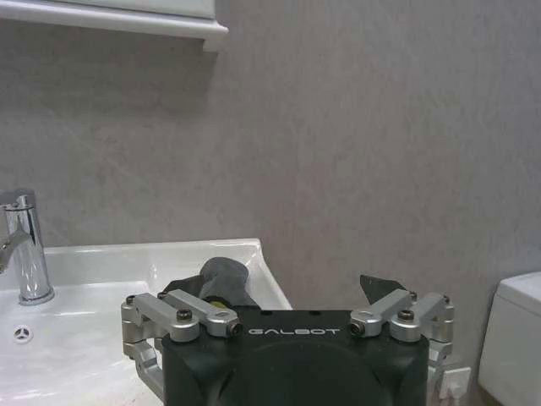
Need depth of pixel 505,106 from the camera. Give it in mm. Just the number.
791
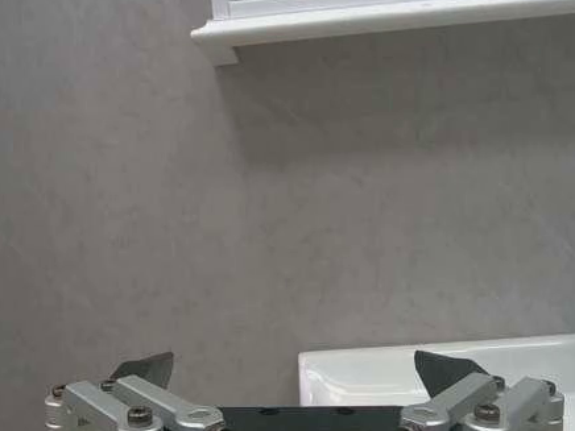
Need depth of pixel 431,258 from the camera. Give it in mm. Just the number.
654
